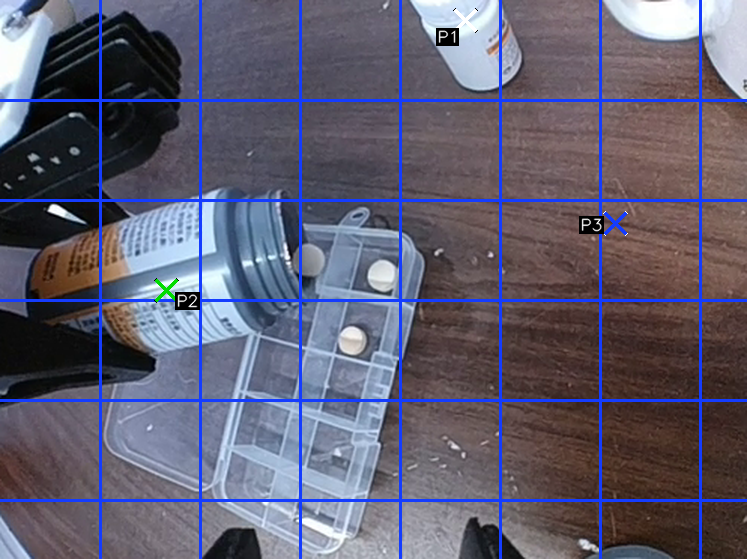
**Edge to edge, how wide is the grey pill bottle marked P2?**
4.8 cm

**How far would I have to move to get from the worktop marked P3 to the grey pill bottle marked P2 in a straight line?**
15.7 cm

